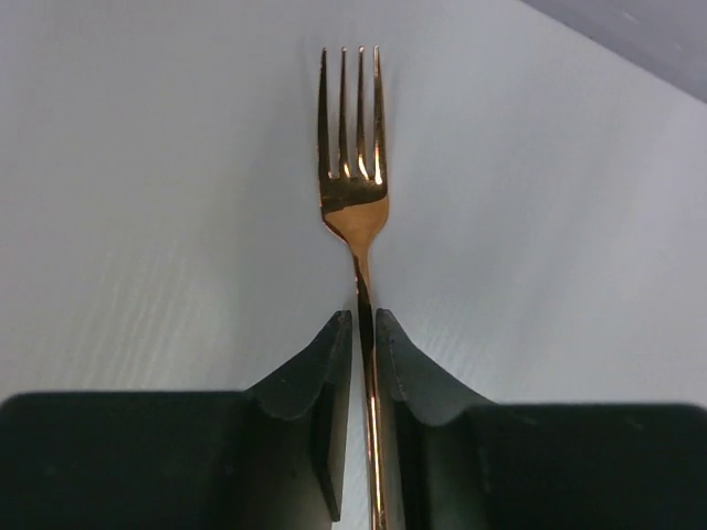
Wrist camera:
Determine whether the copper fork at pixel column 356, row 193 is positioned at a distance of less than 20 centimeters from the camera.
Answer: Yes.
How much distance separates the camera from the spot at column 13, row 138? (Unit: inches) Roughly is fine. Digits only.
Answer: 5
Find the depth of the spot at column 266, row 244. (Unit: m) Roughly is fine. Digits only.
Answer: 0.14
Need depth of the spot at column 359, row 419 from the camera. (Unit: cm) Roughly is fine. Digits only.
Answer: 15
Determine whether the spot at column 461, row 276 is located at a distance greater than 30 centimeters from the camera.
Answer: No.
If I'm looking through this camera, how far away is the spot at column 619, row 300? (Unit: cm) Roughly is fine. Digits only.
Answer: 16
